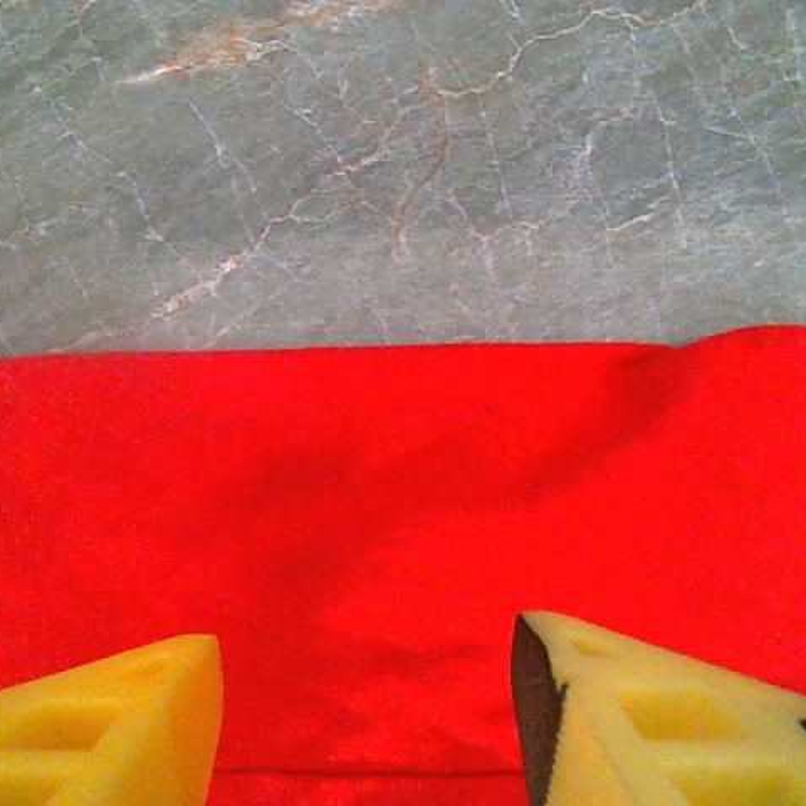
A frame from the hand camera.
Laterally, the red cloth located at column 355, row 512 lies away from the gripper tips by 0.2 centimetres left.
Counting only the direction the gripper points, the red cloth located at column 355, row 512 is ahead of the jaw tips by 4.8 centimetres.
